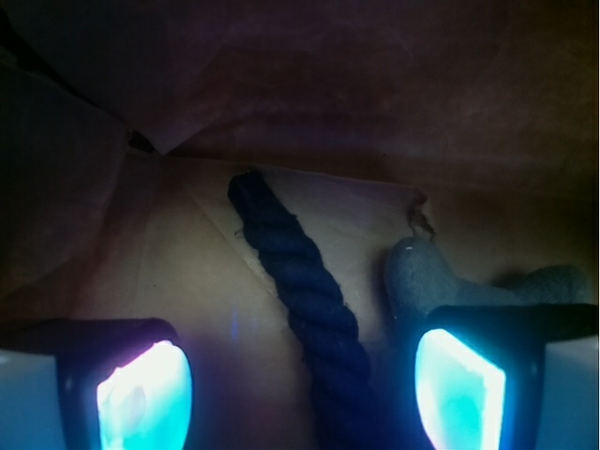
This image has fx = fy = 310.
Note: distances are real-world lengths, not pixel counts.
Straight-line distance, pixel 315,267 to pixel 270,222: 2.0 centimetres.
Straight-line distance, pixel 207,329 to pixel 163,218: 4.0 centimetres.
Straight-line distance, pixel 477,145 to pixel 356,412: 9.3 centimetres.
